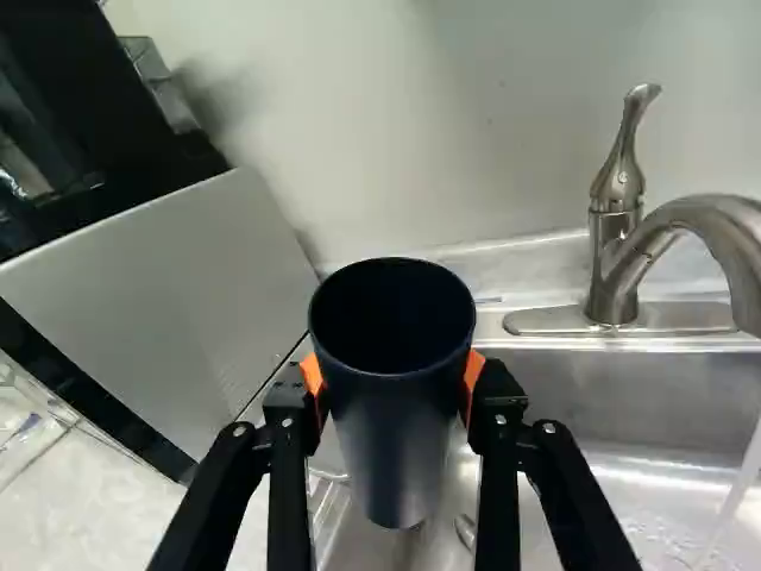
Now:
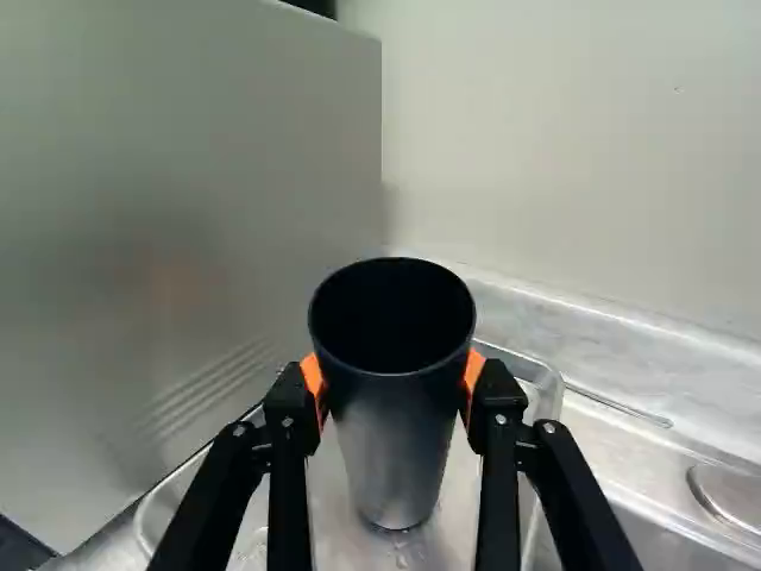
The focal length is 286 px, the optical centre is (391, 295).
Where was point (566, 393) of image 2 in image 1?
hidden
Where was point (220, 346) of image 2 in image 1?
[235, 347]
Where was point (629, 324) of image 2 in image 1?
[455, 253]
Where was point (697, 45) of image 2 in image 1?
[403, 105]
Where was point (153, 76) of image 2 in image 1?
[164, 242]
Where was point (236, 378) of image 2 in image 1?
[250, 362]
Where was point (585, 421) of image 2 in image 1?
hidden
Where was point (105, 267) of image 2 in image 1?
[174, 322]
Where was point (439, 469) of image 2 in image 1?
moved
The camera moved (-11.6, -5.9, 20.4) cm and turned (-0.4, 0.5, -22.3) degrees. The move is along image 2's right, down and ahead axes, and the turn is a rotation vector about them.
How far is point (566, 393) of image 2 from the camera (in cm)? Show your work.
Match in image 1: hidden, so can't triangulate
Depth ≈ 31.7 cm
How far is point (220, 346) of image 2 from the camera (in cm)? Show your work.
Match in image 1: (235, 347)
Lens distortion: small
With the camera's turn undone = (235, 347) rotated by (0.4, -0.5, 22.3) degrees = (224, 281)
Disparity in y = 281 - 346 = -65 px
Pixels from centre = 281 - 295 = -14 px
Depth = (focal length × move down - pixels from centre × move ahead) / disparity = (286 × (-5.9) - (-14) × 20.4) / (-65) = (-1687.4 - (-285.6)) / (-65) = -1401.8 / (-65) = 21.6 cm
